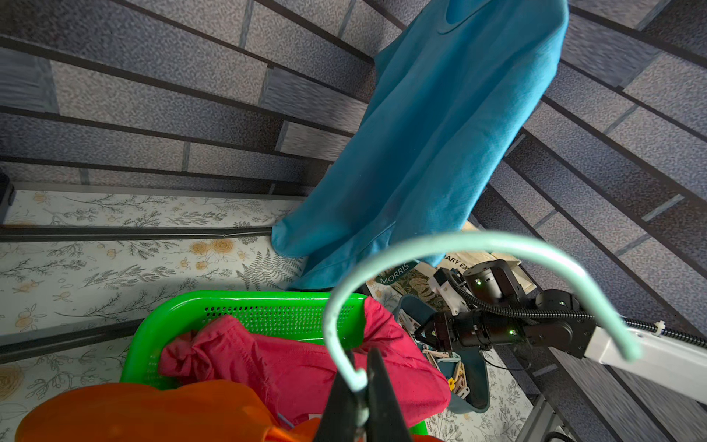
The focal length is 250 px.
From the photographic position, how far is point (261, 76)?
0.488 m

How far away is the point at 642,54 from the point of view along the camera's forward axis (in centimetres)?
55.6

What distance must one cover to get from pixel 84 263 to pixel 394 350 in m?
0.498

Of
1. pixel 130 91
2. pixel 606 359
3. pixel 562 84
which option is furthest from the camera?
pixel 562 84

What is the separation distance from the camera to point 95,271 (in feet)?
1.227

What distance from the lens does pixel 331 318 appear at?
0.248 ft

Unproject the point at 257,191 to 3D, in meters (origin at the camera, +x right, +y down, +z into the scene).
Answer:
(-0.274, -0.073, 0.684)

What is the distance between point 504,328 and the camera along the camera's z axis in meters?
0.392

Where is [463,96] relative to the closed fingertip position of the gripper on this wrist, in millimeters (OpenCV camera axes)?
(93, -152, 125)

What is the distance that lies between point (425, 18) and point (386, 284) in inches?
20.75

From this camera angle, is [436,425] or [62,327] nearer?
[62,327]

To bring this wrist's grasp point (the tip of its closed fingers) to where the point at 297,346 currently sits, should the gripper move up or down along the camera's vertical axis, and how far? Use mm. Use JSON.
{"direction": "down", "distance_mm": 125}

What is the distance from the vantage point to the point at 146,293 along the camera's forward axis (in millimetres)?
389

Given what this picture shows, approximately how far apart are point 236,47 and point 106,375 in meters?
0.494

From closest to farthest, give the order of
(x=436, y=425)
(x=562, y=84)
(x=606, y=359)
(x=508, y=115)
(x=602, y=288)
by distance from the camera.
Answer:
(x=508, y=115)
(x=606, y=359)
(x=436, y=425)
(x=602, y=288)
(x=562, y=84)

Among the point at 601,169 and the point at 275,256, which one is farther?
the point at 601,169

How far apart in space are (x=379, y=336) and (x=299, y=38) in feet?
1.774

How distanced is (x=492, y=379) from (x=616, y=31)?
0.849 m

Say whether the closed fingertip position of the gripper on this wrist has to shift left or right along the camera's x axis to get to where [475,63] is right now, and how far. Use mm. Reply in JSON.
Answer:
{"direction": "right", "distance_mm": 108}

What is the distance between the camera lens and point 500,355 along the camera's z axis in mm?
735

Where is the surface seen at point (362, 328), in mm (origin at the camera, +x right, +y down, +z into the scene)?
(11, 198, 482)

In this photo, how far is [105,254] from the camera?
39.5 cm

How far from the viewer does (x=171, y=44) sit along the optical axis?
1.289 ft

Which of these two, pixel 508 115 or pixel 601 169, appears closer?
pixel 508 115

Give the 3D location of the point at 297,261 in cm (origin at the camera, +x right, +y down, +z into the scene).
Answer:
(-13.8, 9.2, 57.7)

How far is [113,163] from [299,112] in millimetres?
370

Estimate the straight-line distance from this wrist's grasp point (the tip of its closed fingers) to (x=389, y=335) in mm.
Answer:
382
